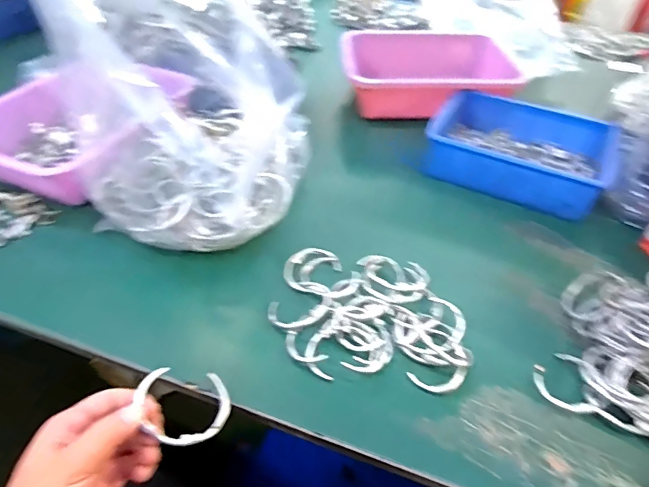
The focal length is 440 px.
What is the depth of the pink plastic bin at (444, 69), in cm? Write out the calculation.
Opposite edges: (344, 73), (523, 73)
True span ≈ 33.5 cm
Apparent span = 523 - 344 = 179 px
Depth = focal length × true span / apparent span = 440 × 33.5 / 179 = 82.3 cm
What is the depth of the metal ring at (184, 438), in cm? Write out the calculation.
Opposite edges: (128, 408), (231, 408)
True span ≈ 7.9 cm
Apparent span = 231 - 128 = 103 px
Depth = focal length × true span / apparent span = 440 × 7.9 / 103 = 33.7 cm
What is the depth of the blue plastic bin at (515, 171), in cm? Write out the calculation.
Opposite edges: (425, 130), (617, 175)
True span ≈ 29.6 cm
Apparent span = √((617 - 425)² + (175 - 130)²) = 197 px
Depth = focal length × true span / apparent span = 440 × 29.6 / 197 = 66.1 cm
